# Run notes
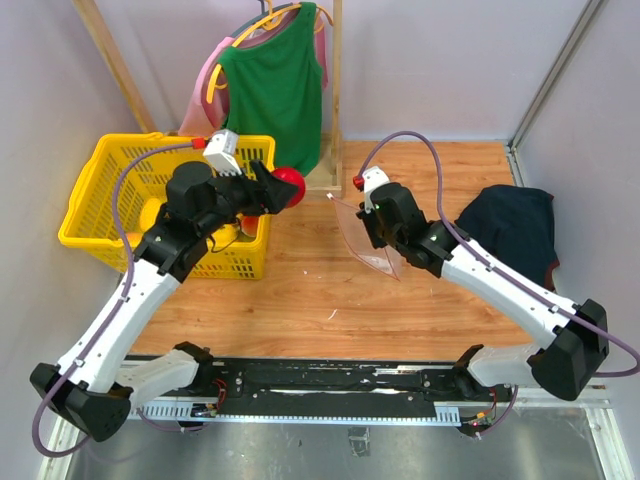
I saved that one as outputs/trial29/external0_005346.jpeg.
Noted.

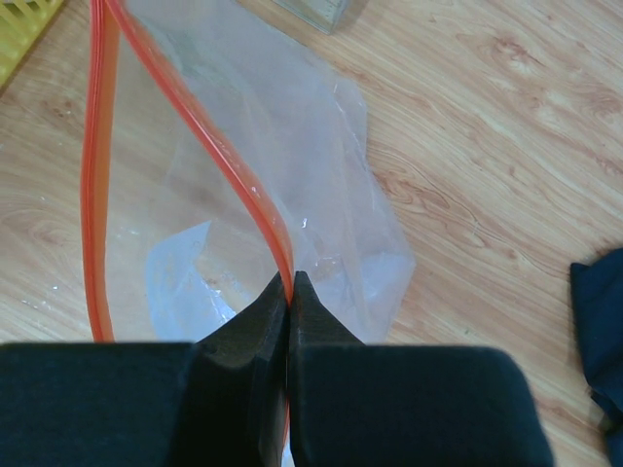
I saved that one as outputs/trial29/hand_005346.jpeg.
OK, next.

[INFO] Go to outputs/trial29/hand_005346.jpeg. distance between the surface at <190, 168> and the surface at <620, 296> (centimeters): 41.6
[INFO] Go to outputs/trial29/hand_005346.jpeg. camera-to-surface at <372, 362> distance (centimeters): 3.2
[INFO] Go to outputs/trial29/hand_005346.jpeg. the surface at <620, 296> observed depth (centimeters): 35.2
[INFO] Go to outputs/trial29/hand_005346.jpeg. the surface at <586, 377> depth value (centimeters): 35.2
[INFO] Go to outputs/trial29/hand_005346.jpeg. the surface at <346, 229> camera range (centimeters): 35.0
